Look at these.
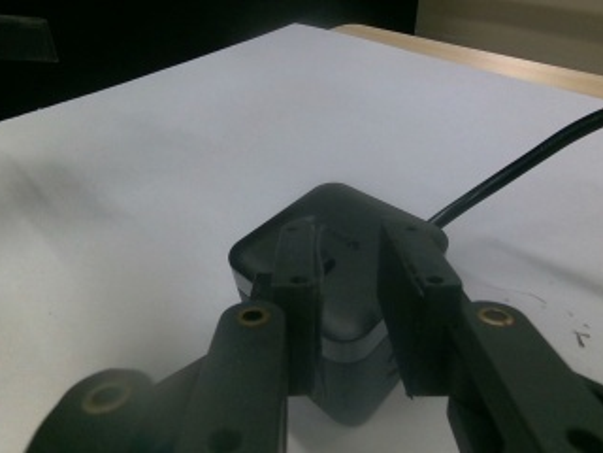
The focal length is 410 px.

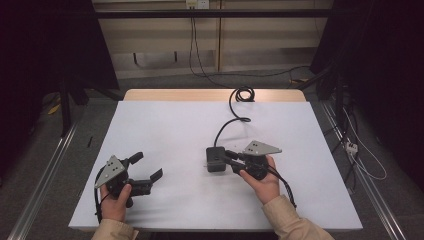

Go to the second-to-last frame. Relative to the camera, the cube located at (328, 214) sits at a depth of 15.3 centimetres.
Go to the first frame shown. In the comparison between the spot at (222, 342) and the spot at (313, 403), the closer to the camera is the spot at (222, 342).
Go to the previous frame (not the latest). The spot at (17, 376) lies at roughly 18.2 centimetres from the camera.
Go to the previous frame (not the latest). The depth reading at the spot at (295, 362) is 7.7 centimetres.
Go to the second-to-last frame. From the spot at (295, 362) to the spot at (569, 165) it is 25.6 centimetres.
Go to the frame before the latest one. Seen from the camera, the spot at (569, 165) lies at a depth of 25.5 centimetres.
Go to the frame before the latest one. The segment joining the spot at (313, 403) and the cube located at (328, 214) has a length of 7.3 centimetres.
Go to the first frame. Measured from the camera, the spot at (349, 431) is 14.9 centimetres away.
